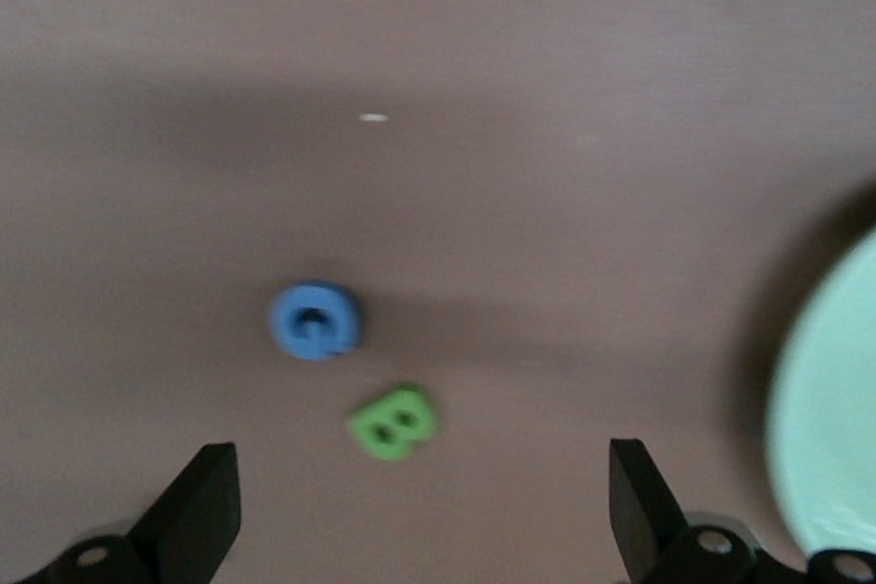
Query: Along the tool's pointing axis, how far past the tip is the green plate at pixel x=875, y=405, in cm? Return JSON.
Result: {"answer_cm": 8.8}
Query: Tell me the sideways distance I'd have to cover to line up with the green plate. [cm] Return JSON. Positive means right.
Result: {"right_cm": 18.0}
